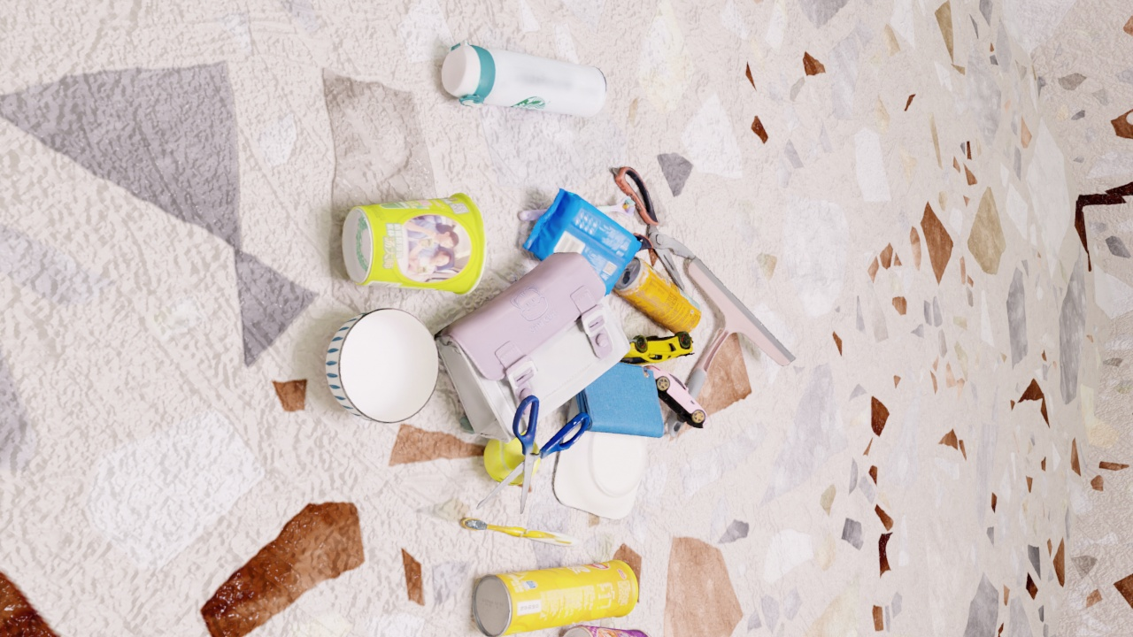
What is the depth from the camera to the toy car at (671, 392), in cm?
114.8
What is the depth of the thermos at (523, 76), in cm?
99.9
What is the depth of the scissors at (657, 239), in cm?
118.2
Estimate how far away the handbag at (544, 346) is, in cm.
93.1
